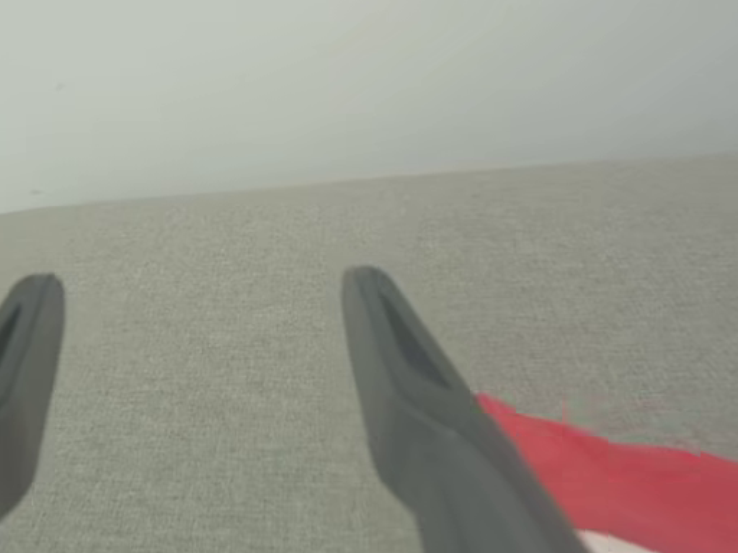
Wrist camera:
the spot at pixel x=245, y=48 observed depth = 623 millimetres
the spot at pixel x=694, y=151 observed depth = 667 millimetres
the spot at pixel x=621, y=3 observed depth = 605 millimetres
